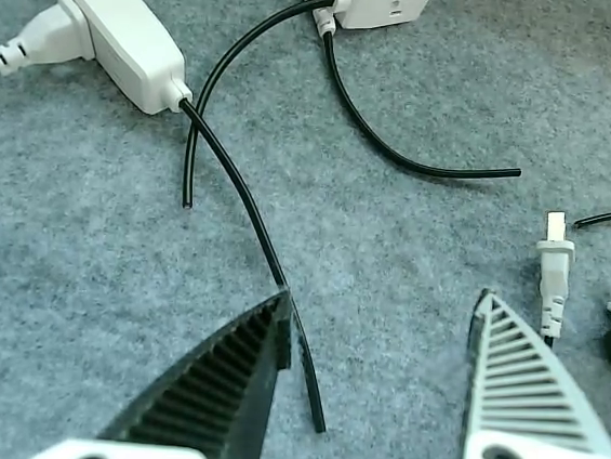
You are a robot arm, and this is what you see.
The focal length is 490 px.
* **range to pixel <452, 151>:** 23 centimeters.
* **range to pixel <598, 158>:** 26 centimeters.
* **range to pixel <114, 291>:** 17 centimeters.
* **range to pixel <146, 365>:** 16 centimeters.
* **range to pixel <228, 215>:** 19 centimeters.
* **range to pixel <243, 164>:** 20 centimeters.
